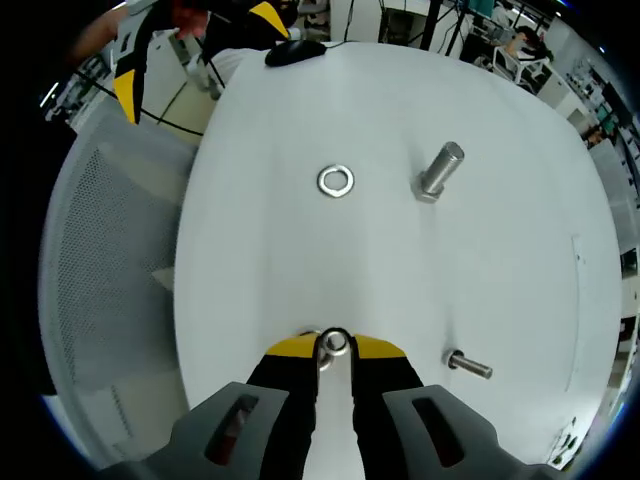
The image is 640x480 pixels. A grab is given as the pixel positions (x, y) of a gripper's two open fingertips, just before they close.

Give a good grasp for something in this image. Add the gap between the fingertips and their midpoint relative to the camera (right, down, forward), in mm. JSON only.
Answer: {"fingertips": [[420, 157], [458, 187]], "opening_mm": 41, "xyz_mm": [94, -61, 154]}

